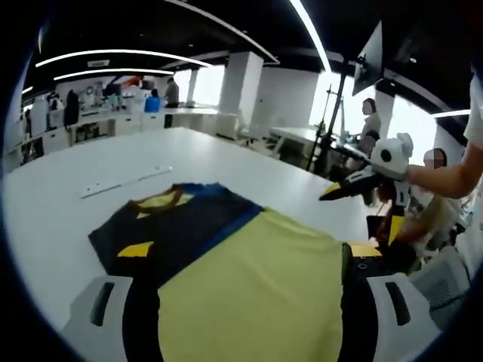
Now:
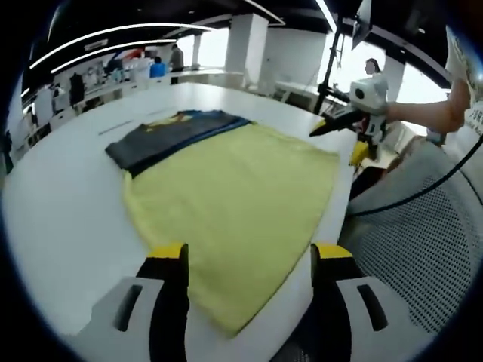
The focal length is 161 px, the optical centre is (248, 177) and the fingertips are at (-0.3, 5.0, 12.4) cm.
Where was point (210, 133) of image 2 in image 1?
[218, 236]
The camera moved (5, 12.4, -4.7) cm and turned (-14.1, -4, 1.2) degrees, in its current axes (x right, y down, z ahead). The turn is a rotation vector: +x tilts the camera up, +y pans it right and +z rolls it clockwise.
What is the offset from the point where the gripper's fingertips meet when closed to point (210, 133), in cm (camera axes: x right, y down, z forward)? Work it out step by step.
In image 1: (218, 236)
Lens distortion: too large to triangulate
Estimated depth ≈ 31.8 cm
Right of the camera ≈ -8.0 cm
Down from the camera ≈ -9.2 cm
Offset = (right, down, depth) - fingertips = (-8.0, -9.2, 31.8) - (-0.3, 5.0, 12.4) = (-7.7, -14.2, 19.4) cm
Between the fingers? no
